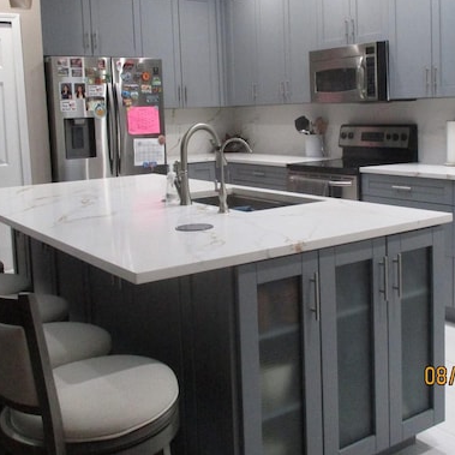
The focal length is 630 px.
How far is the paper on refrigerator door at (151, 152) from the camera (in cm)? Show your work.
Edges: (133, 152), (165, 152)
Real size ~ 25.9 cm
Size in pixels = 165 - 133 = 32 px
Distance = focal length * real size / size in pixels = 630 * 25.9 / 32 = 509.9 cm
